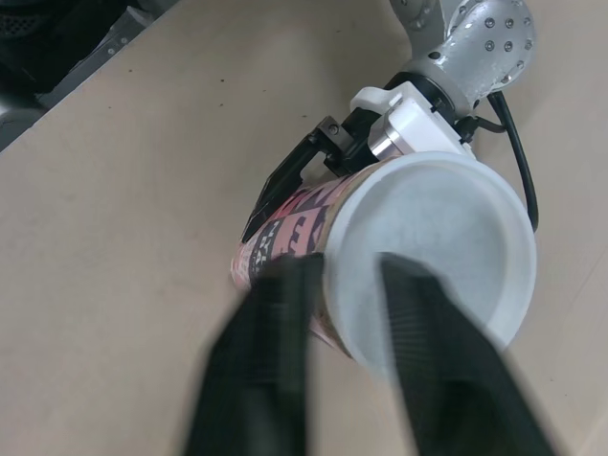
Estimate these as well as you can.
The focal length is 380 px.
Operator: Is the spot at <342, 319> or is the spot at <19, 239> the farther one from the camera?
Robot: spot at <19, 239>
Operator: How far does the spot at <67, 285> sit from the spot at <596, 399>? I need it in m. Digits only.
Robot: 0.441
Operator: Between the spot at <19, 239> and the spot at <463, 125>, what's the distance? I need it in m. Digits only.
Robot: 0.258
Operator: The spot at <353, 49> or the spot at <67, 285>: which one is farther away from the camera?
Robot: spot at <353, 49>
